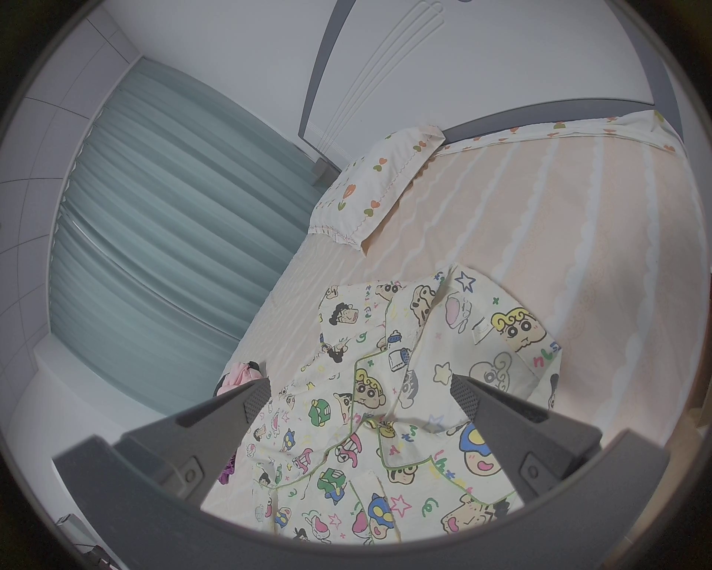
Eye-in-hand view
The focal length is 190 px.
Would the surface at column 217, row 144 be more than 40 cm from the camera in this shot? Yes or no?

Yes

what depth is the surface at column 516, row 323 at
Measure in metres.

0.133 m

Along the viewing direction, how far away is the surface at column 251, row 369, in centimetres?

53.6 cm

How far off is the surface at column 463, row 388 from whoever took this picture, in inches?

2.9 in

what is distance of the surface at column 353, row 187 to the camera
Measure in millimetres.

468 mm

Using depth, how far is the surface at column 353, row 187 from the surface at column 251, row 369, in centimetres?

61.8 cm

